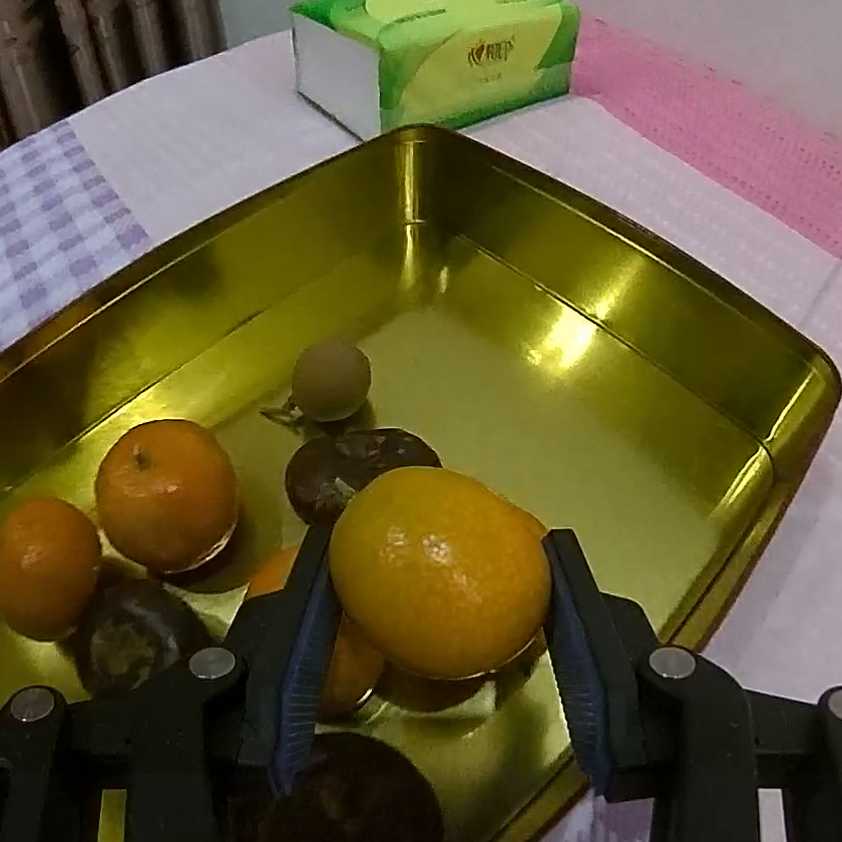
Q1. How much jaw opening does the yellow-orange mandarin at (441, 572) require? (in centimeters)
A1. Roughly 3.7 centimeters

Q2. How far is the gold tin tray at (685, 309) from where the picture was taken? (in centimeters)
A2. Roughly 18.0 centimeters

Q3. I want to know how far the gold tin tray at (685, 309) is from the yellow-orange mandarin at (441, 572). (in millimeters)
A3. Roughly 126 millimeters

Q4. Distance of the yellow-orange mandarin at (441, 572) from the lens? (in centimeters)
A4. Roughly 9.5 centimeters

